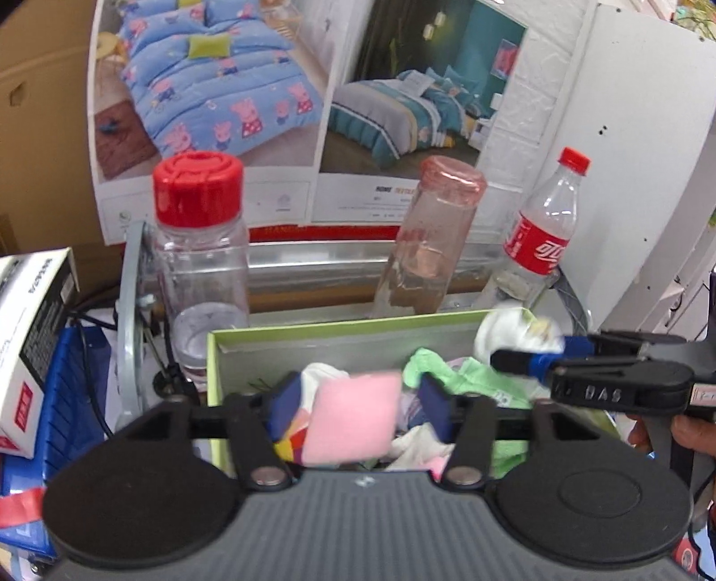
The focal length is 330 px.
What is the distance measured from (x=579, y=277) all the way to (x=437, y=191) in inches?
11.04

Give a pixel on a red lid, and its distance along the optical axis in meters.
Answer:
(198,195), 0.149 meters

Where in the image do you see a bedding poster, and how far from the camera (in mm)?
[268, 103], 232 mm

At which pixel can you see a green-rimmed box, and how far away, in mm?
[313,333], 227 mm

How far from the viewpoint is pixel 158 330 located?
28.2 cm

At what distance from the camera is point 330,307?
31.9cm

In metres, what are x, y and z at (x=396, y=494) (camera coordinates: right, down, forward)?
(0.005, 0.037, 0.055)

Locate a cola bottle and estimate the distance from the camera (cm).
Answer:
[543, 233], 28.6 cm

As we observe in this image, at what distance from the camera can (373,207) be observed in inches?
14.03

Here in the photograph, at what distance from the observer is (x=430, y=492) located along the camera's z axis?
5.5 cm

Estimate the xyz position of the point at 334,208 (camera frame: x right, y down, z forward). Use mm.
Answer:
(-34, -93, 334)

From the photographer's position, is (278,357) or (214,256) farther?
(278,357)

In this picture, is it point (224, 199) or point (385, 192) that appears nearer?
point (224, 199)

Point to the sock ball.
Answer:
(514, 333)

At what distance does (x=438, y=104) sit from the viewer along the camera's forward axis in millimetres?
296

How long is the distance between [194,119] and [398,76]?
185 mm

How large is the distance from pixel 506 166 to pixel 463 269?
0.17m

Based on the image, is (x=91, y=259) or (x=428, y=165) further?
(x=91, y=259)

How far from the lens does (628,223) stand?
0.988ft

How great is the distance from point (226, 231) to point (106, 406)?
19.7 centimetres

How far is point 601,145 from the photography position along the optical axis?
312 millimetres

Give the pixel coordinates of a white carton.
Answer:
[31,339]

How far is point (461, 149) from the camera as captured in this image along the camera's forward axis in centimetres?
34.7
